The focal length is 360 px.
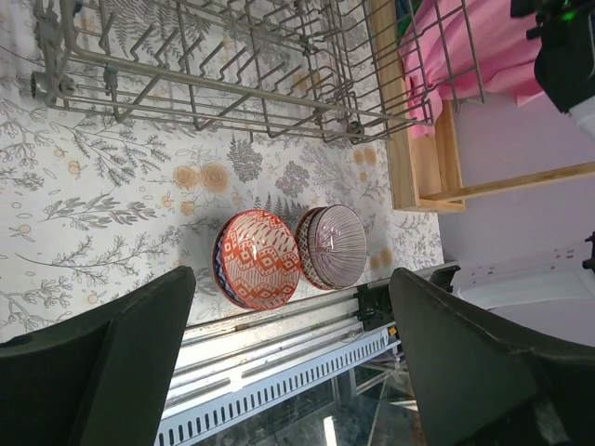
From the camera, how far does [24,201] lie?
333 millimetres

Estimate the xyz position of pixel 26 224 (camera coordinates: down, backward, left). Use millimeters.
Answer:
(-3, -332, 256)

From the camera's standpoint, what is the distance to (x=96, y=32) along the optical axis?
1.295 ft

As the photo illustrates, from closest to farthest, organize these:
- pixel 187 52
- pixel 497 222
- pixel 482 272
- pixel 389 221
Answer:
pixel 187 52
pixel 482 272
pixel 389 221
pixel 497 222

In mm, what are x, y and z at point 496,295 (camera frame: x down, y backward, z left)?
(96, -515, -282)

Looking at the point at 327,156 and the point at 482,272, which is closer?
the point at 482,272

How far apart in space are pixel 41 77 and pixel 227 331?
0.33m

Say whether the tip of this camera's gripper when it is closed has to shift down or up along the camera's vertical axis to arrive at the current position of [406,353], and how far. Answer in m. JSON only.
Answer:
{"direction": "down", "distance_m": 0.027}

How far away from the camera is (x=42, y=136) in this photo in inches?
13.76

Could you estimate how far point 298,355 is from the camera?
0.53 m

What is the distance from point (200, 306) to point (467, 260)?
724 mm

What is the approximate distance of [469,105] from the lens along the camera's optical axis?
0.88m

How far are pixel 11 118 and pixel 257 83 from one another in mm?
295

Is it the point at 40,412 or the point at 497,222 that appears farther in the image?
the point at 497,222

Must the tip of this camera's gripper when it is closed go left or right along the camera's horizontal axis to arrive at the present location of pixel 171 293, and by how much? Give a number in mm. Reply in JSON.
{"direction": "left", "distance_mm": 41}

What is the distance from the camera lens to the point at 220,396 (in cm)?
43.9

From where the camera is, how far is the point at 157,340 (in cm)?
11.3

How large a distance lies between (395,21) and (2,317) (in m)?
0.79

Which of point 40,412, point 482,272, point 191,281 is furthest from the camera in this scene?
point 482,272

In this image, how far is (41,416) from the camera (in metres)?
0.06

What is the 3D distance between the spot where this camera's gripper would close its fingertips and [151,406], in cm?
6.8

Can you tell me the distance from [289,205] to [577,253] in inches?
15.05

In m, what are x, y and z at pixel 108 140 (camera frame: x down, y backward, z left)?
(-0.095, -0.390, 0.210)

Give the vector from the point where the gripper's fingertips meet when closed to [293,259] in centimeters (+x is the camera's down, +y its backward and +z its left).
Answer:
(2.2, -31.2, 0.6)

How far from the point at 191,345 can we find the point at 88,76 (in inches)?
12.59

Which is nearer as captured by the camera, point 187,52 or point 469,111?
point 187,52

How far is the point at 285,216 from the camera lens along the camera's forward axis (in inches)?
21.60
